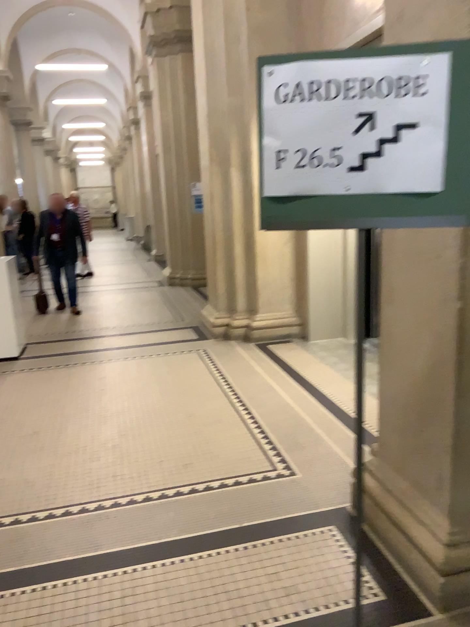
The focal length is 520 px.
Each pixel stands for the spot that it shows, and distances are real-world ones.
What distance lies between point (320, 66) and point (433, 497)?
5.31ft

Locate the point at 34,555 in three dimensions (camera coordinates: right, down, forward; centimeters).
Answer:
(-88, 107, 229)

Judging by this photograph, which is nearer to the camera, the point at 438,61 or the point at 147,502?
the point at 438,61

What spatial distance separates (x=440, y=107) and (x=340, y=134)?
223 millimetres

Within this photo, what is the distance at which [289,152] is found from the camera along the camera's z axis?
1.24 meters

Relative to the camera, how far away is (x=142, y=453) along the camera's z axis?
10.4 ft

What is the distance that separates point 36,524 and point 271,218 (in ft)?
6.72

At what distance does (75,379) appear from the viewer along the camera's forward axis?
14.9ft

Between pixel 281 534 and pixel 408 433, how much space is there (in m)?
0.74

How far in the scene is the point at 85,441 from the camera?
11.1 ft

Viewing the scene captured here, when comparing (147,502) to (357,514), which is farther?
(147,502)

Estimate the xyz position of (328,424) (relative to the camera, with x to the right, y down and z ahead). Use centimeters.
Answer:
(61, 75, 348)

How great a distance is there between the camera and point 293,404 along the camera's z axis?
3.83 m

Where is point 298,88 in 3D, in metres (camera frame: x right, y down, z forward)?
(0.14, -0.52, 1.21)

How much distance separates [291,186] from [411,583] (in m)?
1.64

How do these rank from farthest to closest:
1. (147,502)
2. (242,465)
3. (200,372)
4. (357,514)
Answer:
1. (200,372)
2. (242,465)
3. (147,502)
4. (357,514)

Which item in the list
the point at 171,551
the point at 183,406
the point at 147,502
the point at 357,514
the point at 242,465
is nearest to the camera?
the point at 171,551

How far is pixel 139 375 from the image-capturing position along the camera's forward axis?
459 cm

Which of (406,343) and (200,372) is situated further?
(200,372)

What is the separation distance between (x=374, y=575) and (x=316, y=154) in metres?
1.70

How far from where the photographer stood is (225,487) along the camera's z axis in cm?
277

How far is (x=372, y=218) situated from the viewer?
4.07ft

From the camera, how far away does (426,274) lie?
1.93 metres
